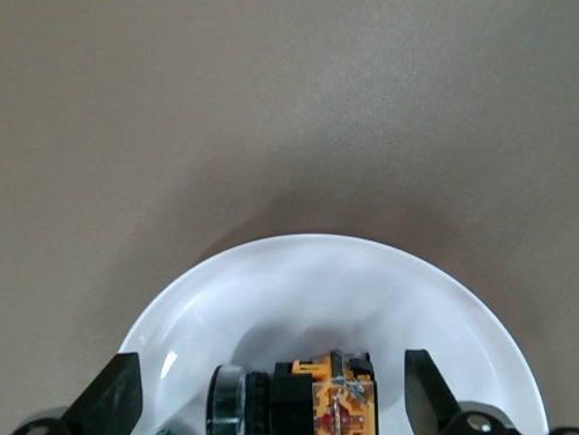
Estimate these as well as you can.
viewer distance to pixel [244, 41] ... 192 mm.
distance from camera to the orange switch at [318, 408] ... 181 mm.
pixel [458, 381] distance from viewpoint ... 194 mm.
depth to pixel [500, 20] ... 179 mm.
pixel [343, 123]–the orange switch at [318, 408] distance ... 118 mm.
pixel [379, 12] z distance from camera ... 184 mm.
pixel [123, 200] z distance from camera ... 207 mm.
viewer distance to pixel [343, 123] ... 192 mm.
